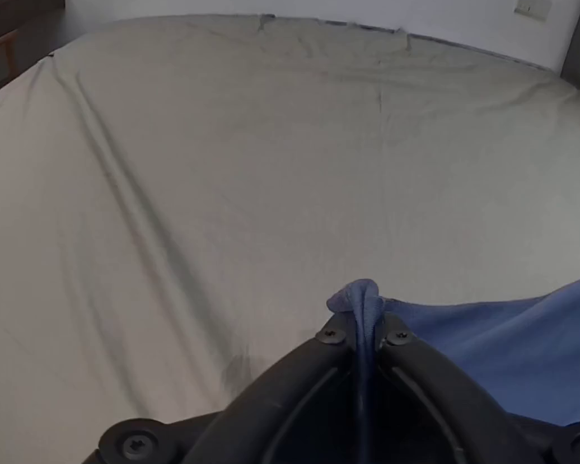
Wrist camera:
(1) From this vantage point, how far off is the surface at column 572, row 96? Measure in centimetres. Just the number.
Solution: 68.4
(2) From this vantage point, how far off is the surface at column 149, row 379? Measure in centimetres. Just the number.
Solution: 21.1
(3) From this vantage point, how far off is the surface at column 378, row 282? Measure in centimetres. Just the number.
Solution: 27.0
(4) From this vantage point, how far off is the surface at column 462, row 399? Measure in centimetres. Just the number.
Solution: 5.8
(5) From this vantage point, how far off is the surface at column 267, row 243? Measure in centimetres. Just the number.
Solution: 30.0
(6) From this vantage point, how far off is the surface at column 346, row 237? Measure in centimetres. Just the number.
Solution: 30.4
